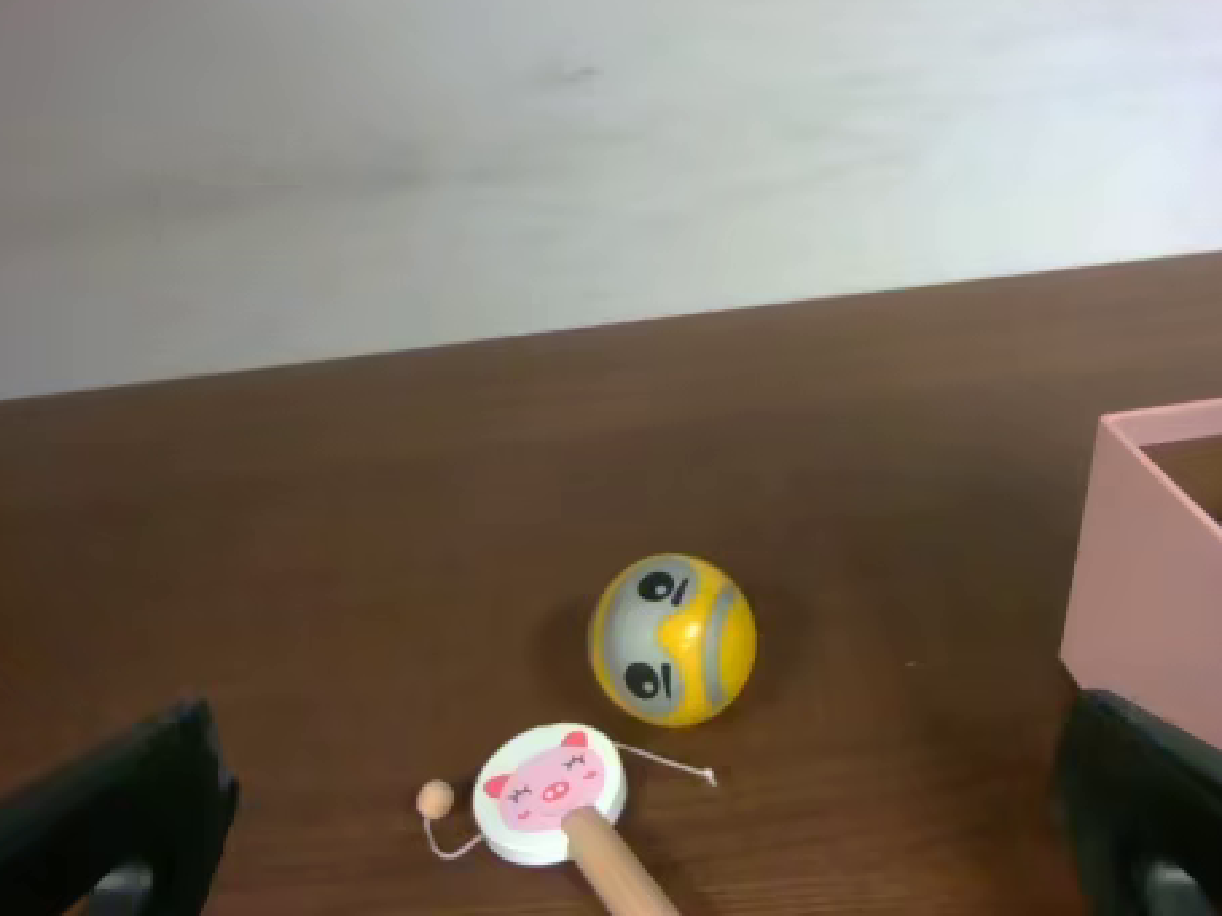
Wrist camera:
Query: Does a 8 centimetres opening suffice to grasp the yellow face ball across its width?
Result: Yes
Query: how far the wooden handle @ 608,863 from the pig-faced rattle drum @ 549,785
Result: Around 3.7 centimetres
